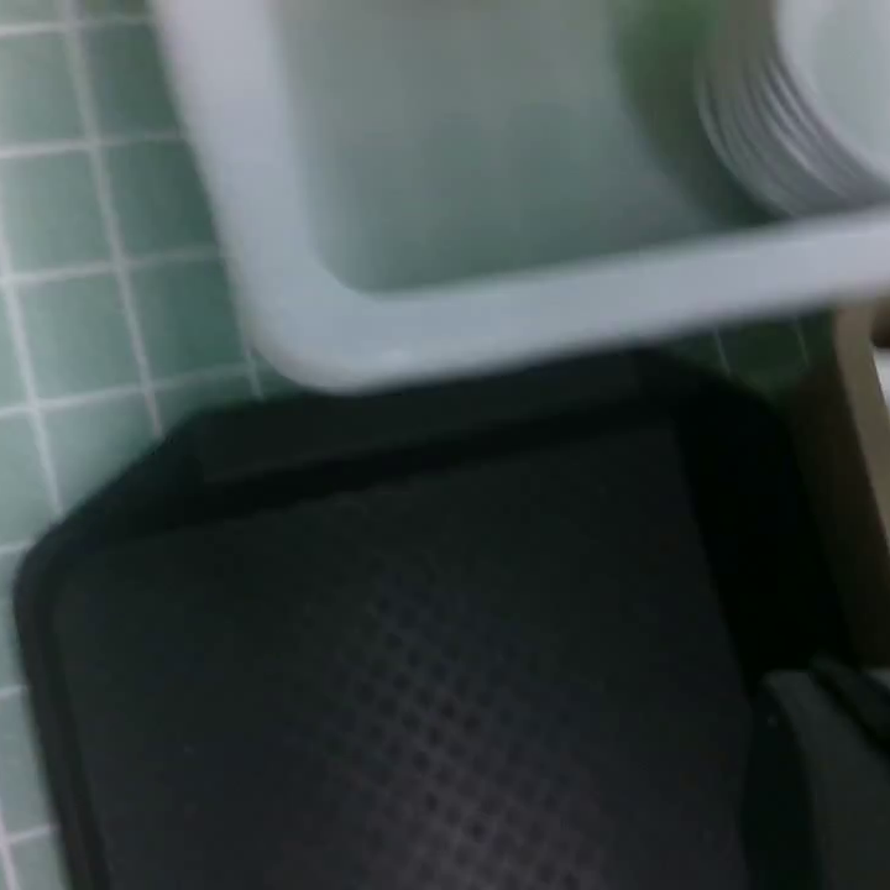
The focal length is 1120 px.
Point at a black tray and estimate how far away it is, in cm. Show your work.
Location: (409, 619)
Edge pixels: (20, 631), (835, 620)
Size in pixels = √((835 − 20)² + (631 − 620)²) = 815 px
Real size ≈ 31.5 cm
Distance = focal length × real size / size in pixels = 1120 × 31.5 / 815 = 43.3 cm
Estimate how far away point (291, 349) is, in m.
0.28
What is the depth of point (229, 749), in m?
0.40
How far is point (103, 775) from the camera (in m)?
0.38
